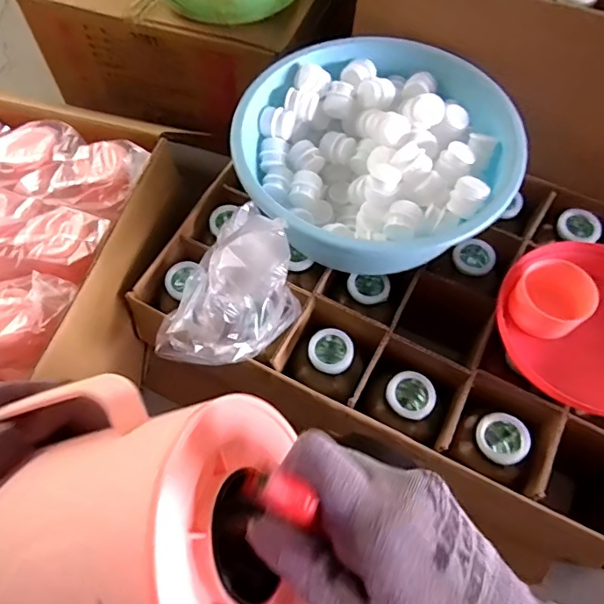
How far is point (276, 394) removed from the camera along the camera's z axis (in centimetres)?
64.2

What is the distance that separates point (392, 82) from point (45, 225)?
0.536 m

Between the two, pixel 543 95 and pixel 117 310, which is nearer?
pixel 117 310

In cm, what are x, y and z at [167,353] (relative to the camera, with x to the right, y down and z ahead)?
(-16.5, 6.4, 61.5)

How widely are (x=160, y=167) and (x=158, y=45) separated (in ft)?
1.035

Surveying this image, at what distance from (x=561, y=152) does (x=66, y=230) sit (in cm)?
74.9

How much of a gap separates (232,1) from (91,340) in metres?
0.561

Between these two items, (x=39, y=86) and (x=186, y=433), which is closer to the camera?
(x=186, y=433)

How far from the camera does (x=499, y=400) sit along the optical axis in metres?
0.701

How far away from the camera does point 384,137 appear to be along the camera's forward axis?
0.697 meters

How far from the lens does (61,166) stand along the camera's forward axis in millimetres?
726

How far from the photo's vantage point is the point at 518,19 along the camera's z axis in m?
0.727

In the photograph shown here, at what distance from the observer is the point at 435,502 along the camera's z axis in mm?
200

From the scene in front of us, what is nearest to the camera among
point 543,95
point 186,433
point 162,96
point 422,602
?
point 422,602

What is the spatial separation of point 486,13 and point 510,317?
441 millimetres

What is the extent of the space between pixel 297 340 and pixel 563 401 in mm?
345

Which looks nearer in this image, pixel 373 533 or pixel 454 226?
pixel 373 533

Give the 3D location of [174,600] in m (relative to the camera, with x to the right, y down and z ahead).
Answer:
(-0.049, 0.113, 0.189)

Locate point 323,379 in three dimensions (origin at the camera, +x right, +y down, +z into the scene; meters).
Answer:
(0.028, 0.106, 0.698)

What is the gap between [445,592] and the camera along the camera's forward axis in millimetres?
183

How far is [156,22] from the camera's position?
891mm

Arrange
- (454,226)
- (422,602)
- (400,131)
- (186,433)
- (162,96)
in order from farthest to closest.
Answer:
1. (162,96)
2. (400,131)
3. (454,226)
4. (186,433)
5. (422,602)

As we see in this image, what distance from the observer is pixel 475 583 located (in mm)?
191
